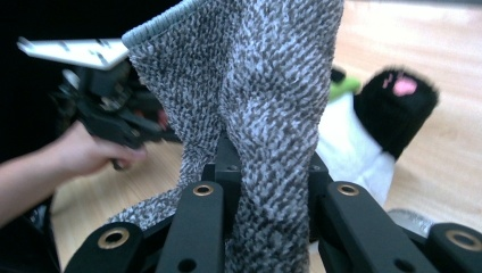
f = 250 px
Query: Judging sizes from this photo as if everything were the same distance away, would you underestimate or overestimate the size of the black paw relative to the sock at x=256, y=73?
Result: underestimate
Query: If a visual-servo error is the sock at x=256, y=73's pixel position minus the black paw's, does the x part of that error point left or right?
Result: left
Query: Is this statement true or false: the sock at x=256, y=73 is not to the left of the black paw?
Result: false
